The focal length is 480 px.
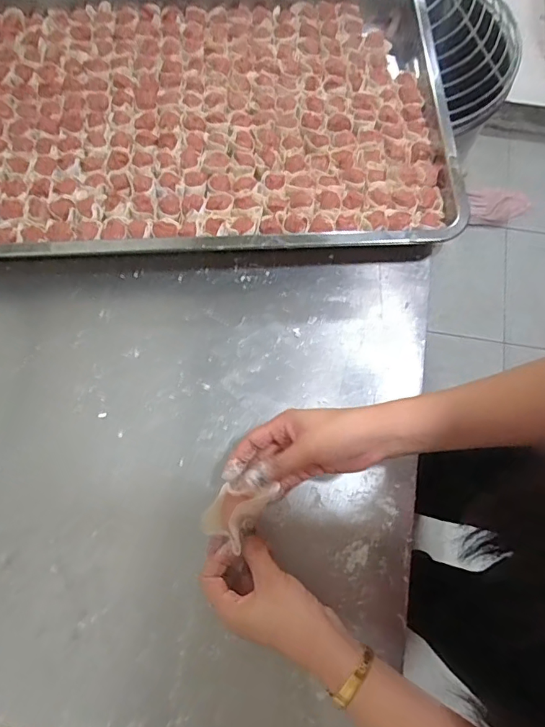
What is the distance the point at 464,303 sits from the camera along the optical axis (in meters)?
1.469

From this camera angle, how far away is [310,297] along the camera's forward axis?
547 millimetres

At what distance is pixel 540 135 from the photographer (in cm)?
167.5

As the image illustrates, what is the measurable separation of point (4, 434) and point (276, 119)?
46.6cm

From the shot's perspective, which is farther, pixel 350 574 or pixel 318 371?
pixel 318 371

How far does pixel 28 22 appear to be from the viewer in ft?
2.121

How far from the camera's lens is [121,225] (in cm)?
53.9

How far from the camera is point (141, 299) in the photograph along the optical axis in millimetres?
543

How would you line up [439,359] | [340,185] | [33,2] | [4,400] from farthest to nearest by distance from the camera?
[439,359], [33,2], [340,185], [4,400]

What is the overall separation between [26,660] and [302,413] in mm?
325

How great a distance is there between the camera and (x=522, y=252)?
1548mm

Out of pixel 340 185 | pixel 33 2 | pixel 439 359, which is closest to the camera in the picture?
pixel 340 185

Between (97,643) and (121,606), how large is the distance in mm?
35

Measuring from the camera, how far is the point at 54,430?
18.90 inches

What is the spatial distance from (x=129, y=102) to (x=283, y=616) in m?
0.593

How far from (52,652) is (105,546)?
0.317 feet

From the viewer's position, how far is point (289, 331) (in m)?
0.527

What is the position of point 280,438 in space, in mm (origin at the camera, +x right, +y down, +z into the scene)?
(7, 67, 423)

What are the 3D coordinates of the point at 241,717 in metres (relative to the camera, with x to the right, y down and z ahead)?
(-0.027, 0.302, 0.388)

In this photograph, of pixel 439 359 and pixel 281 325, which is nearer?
pixel 281 325

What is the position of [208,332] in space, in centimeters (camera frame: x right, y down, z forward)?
(-6.9, -3.2, 53.1)

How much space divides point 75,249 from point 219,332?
0.166m

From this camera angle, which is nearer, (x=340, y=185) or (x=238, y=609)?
(x=238, y=609)
